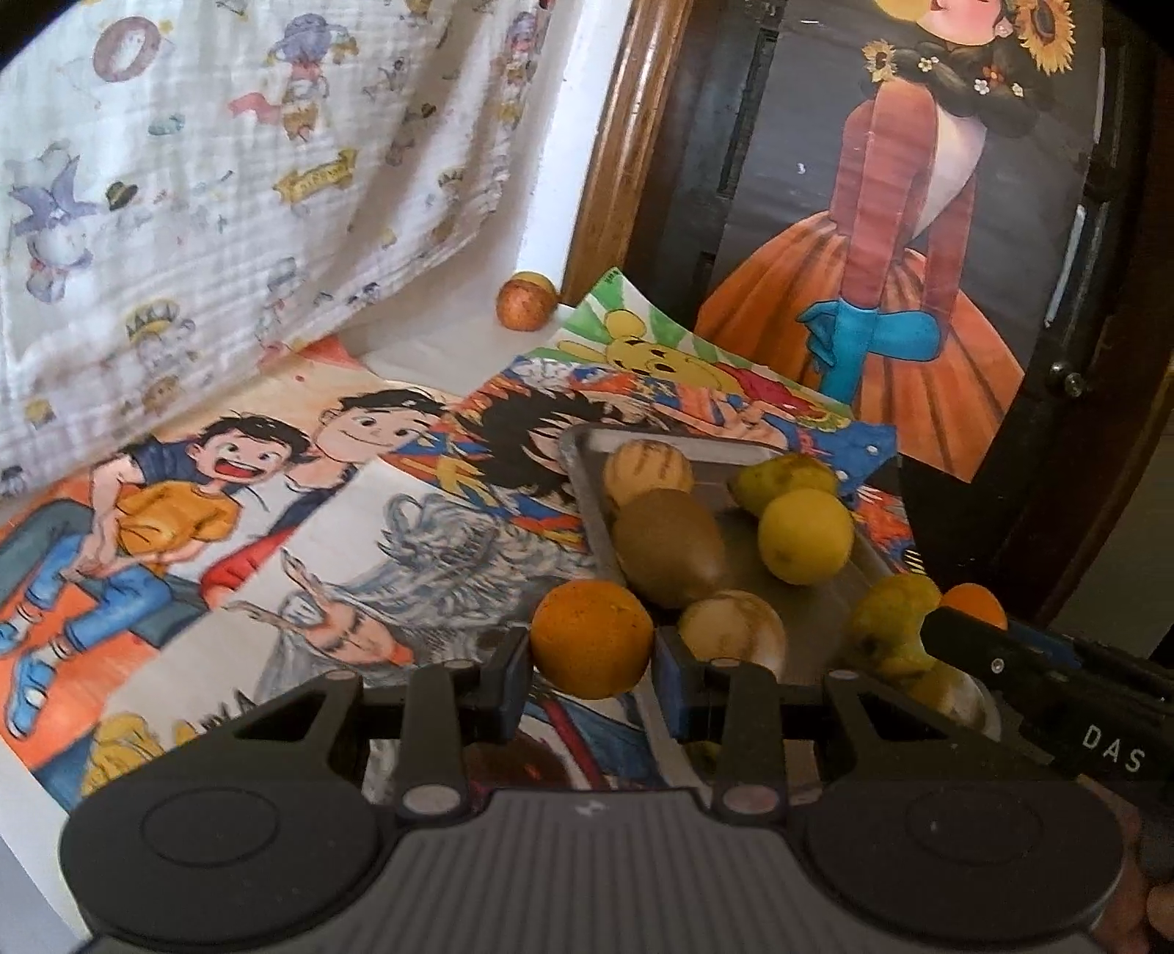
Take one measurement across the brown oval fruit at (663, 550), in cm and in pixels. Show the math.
Physical size ≈ 5.0 cm
Edge pixels: (622, 569), (717, 527)
Size in pixels = √((717 - 622)² + (569 - 527)²) = 104 px
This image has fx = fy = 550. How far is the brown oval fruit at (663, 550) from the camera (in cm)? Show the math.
Depth = focal length · physical size / size in pixels = 550 · 5.0 / 104 = 26.4 cm
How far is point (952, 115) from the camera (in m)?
0.558
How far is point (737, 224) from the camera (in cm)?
77.4
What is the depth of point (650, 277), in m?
0.860
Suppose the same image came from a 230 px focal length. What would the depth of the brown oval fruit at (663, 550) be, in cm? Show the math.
Depth = focal length · physical size / size in pixels = 230 · 5.0 / 104 = 11.1 cm
